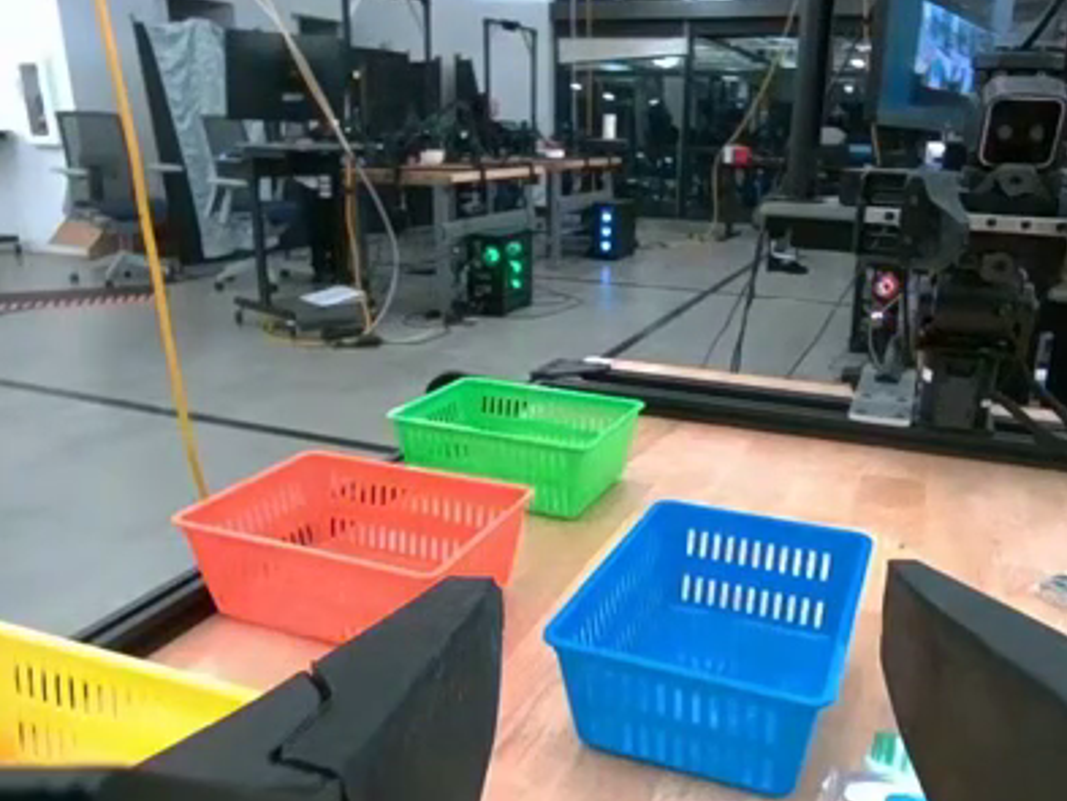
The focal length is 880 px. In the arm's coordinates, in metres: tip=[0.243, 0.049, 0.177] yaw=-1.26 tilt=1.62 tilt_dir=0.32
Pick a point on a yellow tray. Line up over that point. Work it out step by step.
Yellow tray: at (12, 699)
Where the gripper would land: below the image
Gap right in the image ≈ -0.240 m
Gap up in the image ≈ 0.192 m
Image right, in the arm's axes = (cos(yaw), sin(yaw)) = (cos(-1.26), sin(-1.26)) = (0.306, -0.952)
Image up, in the arm's axes = (-sin(yaw), cos(yaw)) = (0.952, 0.306)
Move = gap right · image right + gap up · image up = -0.240 · (0.306, -0.952) + 0.192 · (0.952, 0.306) = (0.109, 0.287) m
Target = tip + move = (0.243, 0.049) + (0.109, 0.287) = (0.352, 0.336) m
Distance to move = √(0.109² + 0.287²) = 0.307 m
Lined up to begin with (within 0.02 m)? 0.307 ≥ 0.02, so no
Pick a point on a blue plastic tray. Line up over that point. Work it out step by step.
Blue plastic tray: at (699, 634)
Where the gripper would land: below the image
Gap right in the image ≈ 0.037 m
Gap up in the image ≈ 0.298 m
Image right, in the arm's axes = (cos(yaw), sin(yaw)) = (cos(-1.26), sin(-1.26)) = (0.306, -0.952)
Image up, in the arm's axes = (-sin(yaw), cos(yaw)) = (0.952, 0.306)
Move = gap right · image right + gap up · image up = 0.037 · (0.306, -0.952) + 0.298 · (0.952, 0.306) = (0.295, 0.056) m
Target = tip + move = (0.243, 0.049) + (0.295, 0.056) = (0.538, 0.105) m
Distance to move = √(0.295² + 0.056²) = 0.300 m
Lined up to begin with (within 0.02 m)? 0.300 ≥ 0.02, so no
